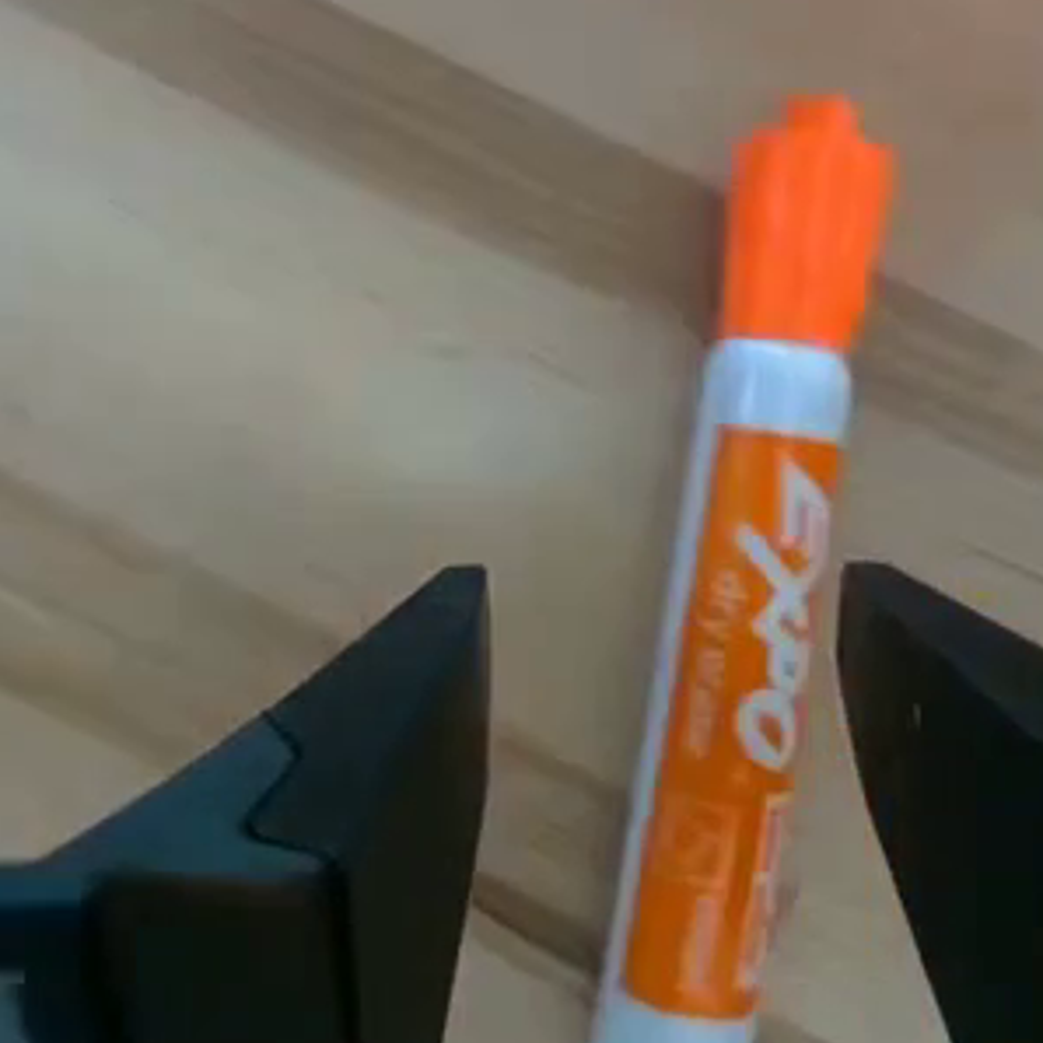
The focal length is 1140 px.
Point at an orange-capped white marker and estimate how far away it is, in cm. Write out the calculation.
Pixel: (813, 180)
Edge pixels: (672, 575), (813, 598)
Span in pixels = sqrt((813 - 672)^2 + (598 - 575)^2) = 143 px
Actual span ≈ 1.6 cm
Depth = focal length * actual span / span in pixels = 1140 * 1.6 / 143 = 12.8 cm
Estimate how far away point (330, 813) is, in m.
0.06
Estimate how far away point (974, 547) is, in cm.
14.0
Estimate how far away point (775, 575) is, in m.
0.13
